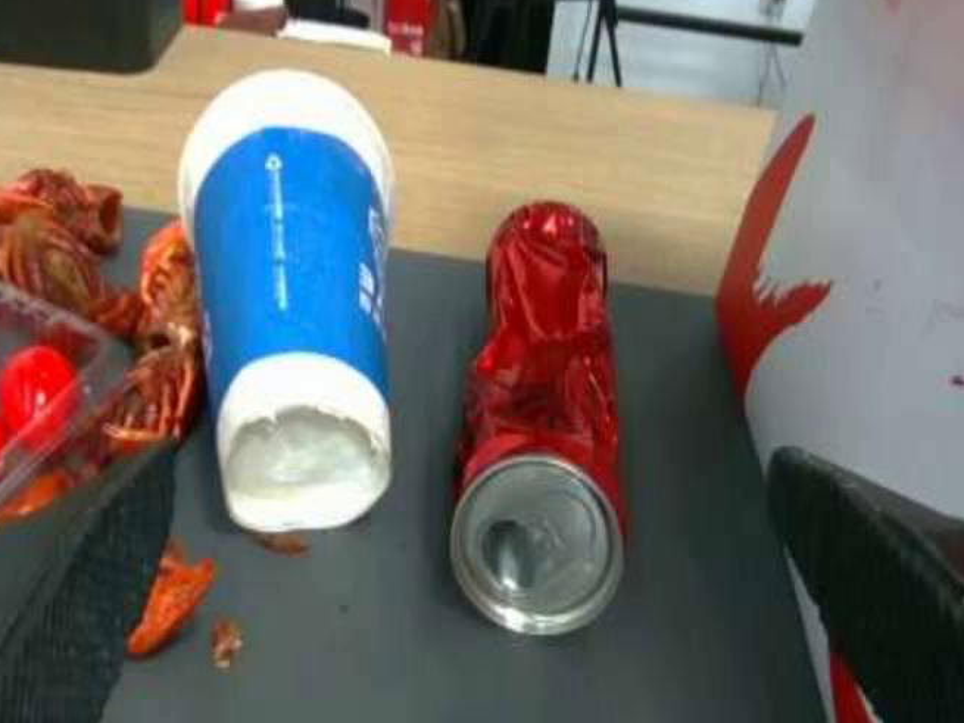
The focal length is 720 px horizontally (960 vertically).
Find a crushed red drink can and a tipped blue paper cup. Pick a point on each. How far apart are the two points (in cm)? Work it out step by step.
Crushed red drink can: pixel (542, 415), depth ~ 23.2 cm
Tipped blue paper cup: pixel (298, 298), depth ~ 23.8 cm
Gap across the image ~ 8.5 cm
Depth gap = 23.8 - 23.2 = 0.6 cm
Total distance = sqrt(gap across the image**2 + depth gap**2) = sqrt(8.5**2 + 0.6**2) = 8.5 cm
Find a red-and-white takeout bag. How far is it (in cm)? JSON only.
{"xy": [951, 193], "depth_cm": 16.0}
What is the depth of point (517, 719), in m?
0.219
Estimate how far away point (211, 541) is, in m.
0.252
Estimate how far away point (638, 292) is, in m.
0.374
